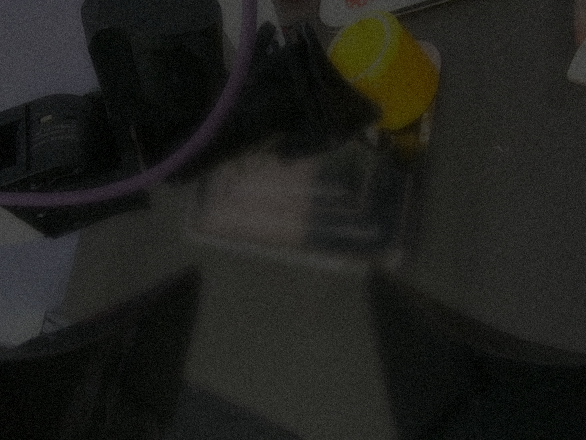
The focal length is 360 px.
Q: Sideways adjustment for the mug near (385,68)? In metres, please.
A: 0.082m to the right
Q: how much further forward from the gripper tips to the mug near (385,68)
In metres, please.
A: ~0.213m
